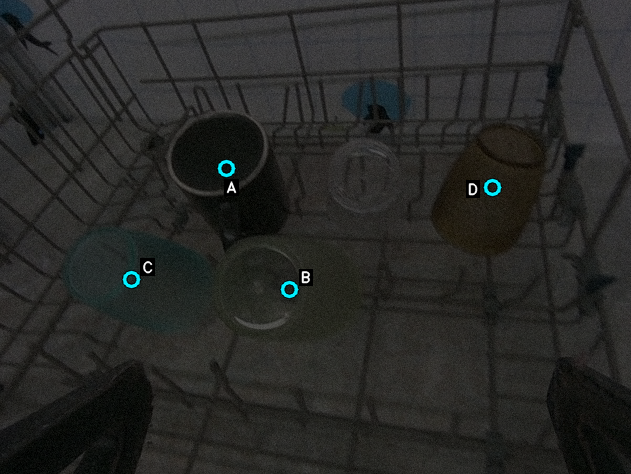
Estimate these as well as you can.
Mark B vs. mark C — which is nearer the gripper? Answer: Mark B.
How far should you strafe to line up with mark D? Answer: Right 0.098 meters.
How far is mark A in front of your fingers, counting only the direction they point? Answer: 0.230 meters.
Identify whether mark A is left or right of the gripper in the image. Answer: Left.
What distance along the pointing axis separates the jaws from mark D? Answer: 0.194 meters.
